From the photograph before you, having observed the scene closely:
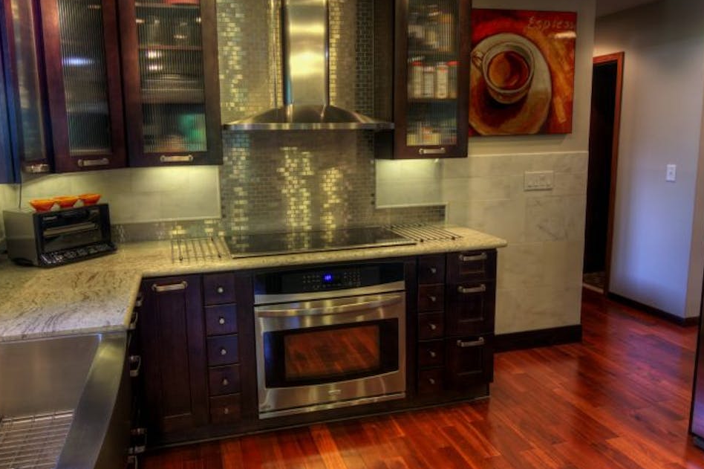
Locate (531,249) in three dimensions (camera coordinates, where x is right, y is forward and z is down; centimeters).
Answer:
(123, 371, 10)

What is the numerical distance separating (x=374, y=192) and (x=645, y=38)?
2788 mm

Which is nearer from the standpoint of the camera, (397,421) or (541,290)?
(397,421)

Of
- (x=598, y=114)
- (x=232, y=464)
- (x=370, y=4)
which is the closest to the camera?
(x=232, y=464)

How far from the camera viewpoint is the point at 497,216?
142 inches

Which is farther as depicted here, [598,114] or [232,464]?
[598,114]

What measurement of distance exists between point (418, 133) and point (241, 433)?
1.89 meters

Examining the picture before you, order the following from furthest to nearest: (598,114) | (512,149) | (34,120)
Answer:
(598,114)
(512,149)
(34,120)

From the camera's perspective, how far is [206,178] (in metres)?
2.94

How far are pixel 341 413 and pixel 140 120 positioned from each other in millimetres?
1836

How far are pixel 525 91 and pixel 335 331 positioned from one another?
6.76 ft

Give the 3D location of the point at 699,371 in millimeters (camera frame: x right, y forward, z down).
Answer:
(1619, 2589, 634)

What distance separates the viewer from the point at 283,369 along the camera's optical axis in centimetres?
265

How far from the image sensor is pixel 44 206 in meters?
2.41

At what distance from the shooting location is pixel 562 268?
3803 millimetres

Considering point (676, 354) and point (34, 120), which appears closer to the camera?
point (34, 120)

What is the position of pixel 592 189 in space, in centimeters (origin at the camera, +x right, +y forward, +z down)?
(237, 533, -45)

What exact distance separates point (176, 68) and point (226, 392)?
164 cm

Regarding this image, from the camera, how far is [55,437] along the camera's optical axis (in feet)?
4.56

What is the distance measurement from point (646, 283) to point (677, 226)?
1.92 feet

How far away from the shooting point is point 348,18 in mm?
3017

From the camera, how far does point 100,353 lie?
149 centimetres

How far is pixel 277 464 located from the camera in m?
2.46
